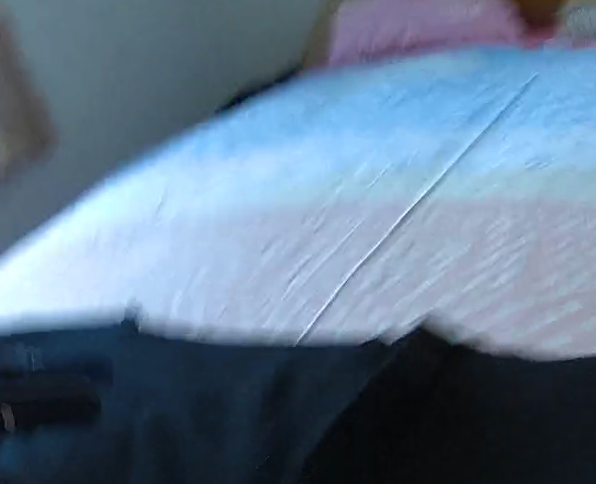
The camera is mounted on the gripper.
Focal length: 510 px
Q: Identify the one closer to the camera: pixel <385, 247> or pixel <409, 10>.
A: pixel <385, 247>
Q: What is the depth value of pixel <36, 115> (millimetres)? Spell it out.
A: one thousand five hundred seventy-six millimetres
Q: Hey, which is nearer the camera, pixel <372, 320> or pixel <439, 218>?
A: pixel <372, 320>
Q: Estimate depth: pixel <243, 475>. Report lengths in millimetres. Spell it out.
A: two hundred ten millimetres
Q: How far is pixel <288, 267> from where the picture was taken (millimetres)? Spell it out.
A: three hundred ninety-six millimetres
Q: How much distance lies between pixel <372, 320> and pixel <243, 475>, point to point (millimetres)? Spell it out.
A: one hundred twenty-five millimetres
